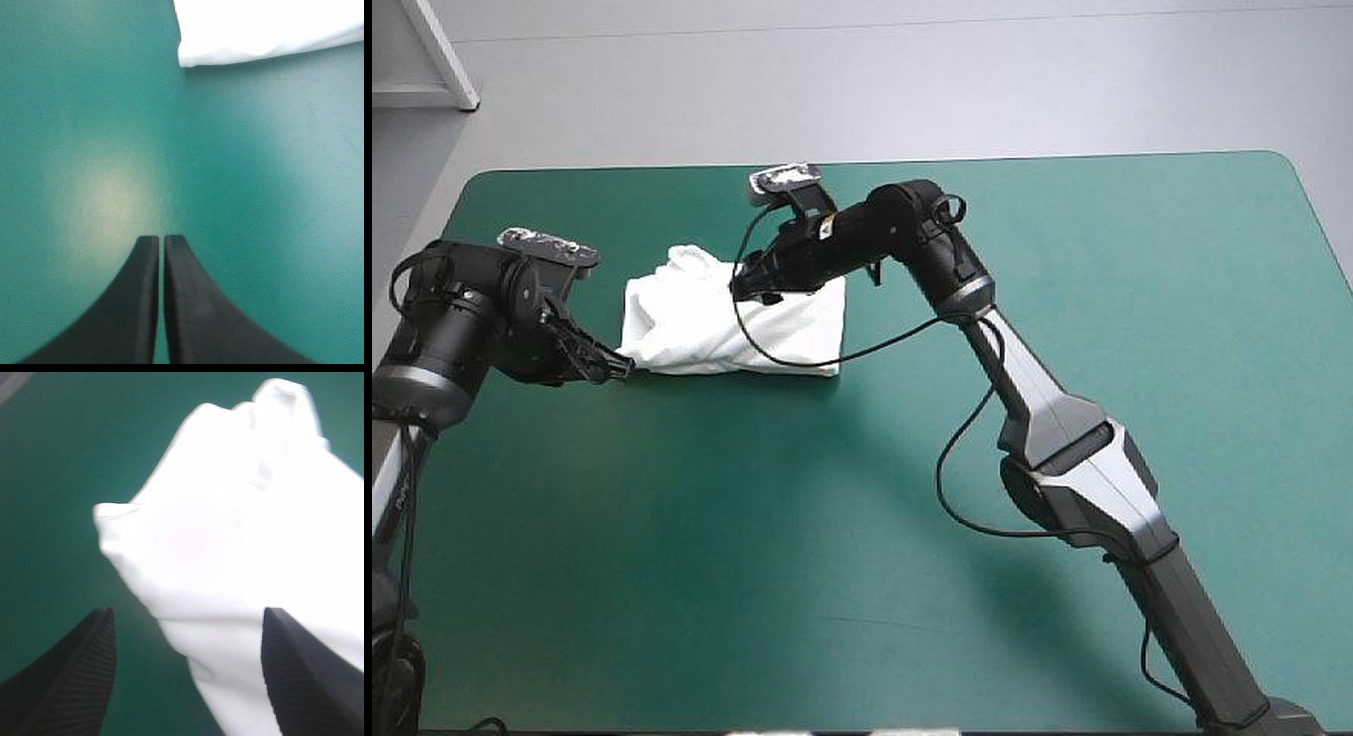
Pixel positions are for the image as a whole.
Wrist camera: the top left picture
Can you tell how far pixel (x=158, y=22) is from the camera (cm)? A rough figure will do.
27
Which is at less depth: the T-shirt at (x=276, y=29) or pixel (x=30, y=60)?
T-shirt at (x=276, y=29)
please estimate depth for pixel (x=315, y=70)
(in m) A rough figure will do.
0.25
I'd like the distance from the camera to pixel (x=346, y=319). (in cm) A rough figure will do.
27
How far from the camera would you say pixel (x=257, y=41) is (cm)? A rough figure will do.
24
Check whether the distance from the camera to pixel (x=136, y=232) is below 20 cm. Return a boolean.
false
